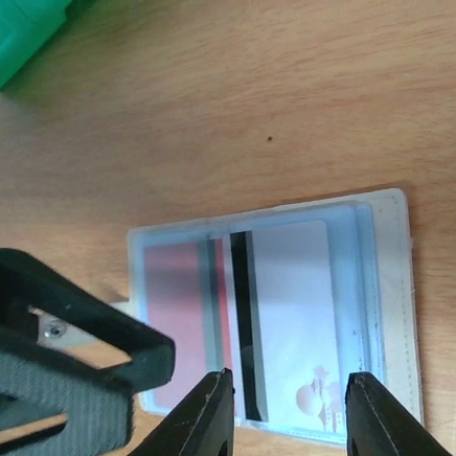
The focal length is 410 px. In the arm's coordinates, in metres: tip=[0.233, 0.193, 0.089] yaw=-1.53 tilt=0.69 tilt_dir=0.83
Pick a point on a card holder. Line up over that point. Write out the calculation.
Card holder: pixel (291, 297)
Going straight down, the gripper lands at: (387, 338)
Error right in the image ≈ -0.041 m
Error up in the image ≈ 0.014 m
Image right, in the arm's axes = (cos(yaw), sin(yaw)) = (cos(-1.53), sin(-1.53)) = (0.041, -0.999)
Image up, in the arm's axes = (-sin(yaw), cos(yaw)) = (0.999, 0.041)
Move = error right × image right + error up × image up = -0.041 × (0.041, -0.999) + 0.014 × (0.999, 0.041) = (0.012, 0.042) m
Target = tip + move = (0.233, 0.193) + (0.012, 0.042) = (0.245, 0.235) m
Length of the move = √(0.012² + 0.042²) = 0.044 m
Already lined up (within 0.02 m)? 0.044 ≥ 0.02, so no
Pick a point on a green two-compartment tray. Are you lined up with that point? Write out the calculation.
Green two-compartment tray: pixel (0, 33)
Going straight down, the gripper lands at: (387, 338)
Error right in the image ≈ -0.219 m
Error up in the image ≈ 0.162 m
Image right, in the arm's axes = (cos(yaw), sin(yaw)) = (cos(-1.53), sin(-1.53)) = (0.041, -0.999)
Image up, in the arm's axes = (-sin(yaw), cos(yaw)) = (0.999, 0.041)
Move = error right × image right + error up × image up = -0.219 × (0.041, -0.999) + 0.162 × (0.999, 0.041) = (0.153, 0.225) m
Target = tip + move = (0.233, 0.193) + (0.153, 0.225) = (0.386, 0.418) m
Length of the move = √(0.153² + 0.225²) = 0.272 m
Lined up (within 0.02 m)? 0.272 ≥ 0.02, so no
